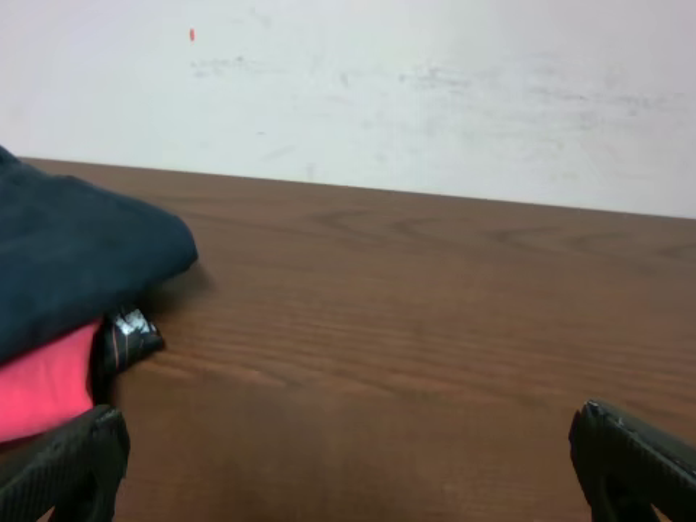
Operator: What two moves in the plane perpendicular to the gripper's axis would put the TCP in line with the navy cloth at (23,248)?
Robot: left: 20.0 centimetres, down: 4.6 centimetres
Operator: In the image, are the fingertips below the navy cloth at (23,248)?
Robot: yes
